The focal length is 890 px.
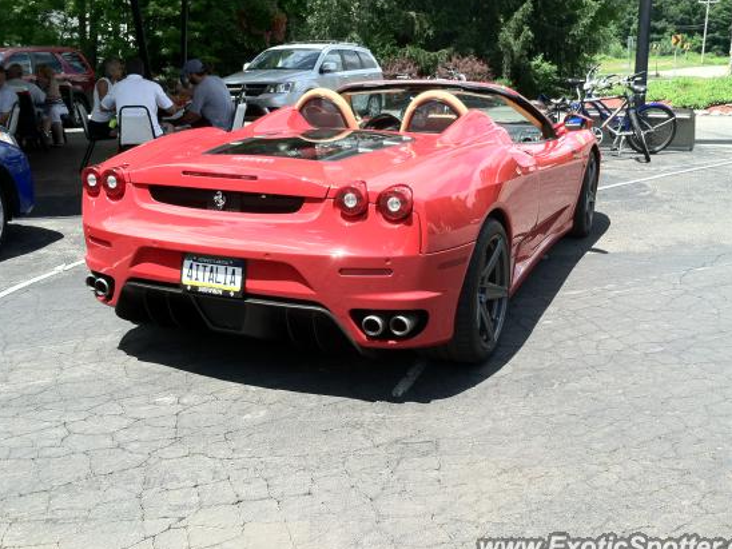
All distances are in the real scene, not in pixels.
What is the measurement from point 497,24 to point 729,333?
1156 inches

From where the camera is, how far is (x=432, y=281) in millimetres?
3844

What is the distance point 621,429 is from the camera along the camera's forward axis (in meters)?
3.73

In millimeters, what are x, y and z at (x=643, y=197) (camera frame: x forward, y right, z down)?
(9469, 2975, -832)

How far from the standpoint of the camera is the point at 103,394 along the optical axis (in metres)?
4.12

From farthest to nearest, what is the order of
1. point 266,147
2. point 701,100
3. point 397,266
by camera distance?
point 701,100 > point 266,147 > point 397,266

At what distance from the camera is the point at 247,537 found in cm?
292

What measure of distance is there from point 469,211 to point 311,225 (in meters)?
0.75

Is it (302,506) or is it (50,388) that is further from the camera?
(50,388)

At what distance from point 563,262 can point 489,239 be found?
2515 mm

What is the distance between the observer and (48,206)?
917 cm

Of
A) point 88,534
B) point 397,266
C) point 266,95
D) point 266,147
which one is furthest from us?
point 266,95

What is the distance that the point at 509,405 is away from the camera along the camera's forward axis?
3.99 meters

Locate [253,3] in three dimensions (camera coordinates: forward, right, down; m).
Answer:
(25.31, -3.24, -7.77)

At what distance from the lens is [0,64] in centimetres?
1168

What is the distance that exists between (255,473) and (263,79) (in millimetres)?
14539

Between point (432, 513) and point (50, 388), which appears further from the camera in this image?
point (50, 388)

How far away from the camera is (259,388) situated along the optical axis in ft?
13.7

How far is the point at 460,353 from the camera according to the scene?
4251mm

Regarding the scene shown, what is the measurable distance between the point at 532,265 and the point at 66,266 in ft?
11.3

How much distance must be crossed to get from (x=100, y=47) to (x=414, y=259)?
25.7 m

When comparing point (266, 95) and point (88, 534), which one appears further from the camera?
point (266, 95)

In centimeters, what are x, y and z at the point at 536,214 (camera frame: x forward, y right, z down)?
(530, 102, -36)
